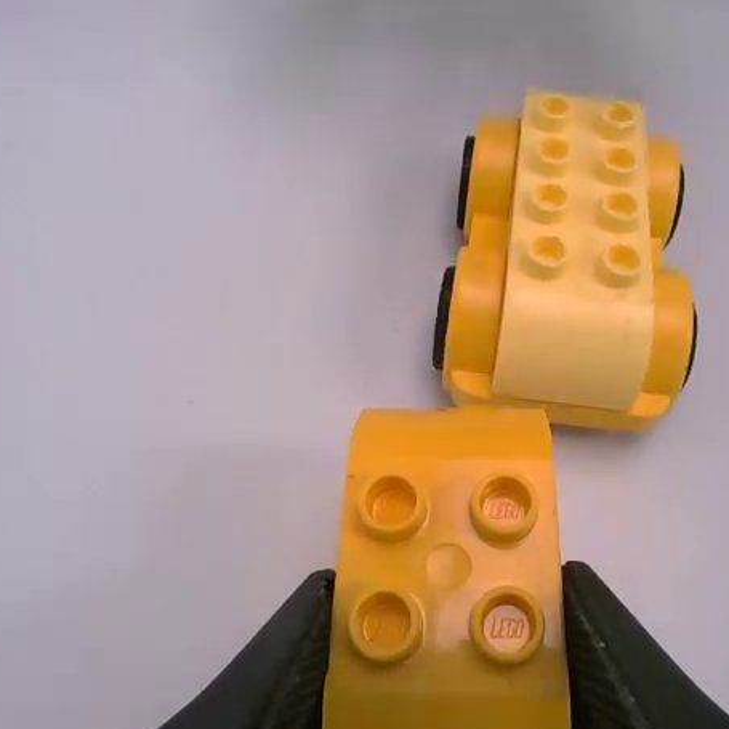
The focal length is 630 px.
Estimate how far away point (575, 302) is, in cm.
13.0
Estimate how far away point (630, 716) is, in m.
0.058
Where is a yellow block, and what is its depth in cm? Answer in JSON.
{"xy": [446, 628], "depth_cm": 8.1}
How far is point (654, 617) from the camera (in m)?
0.139
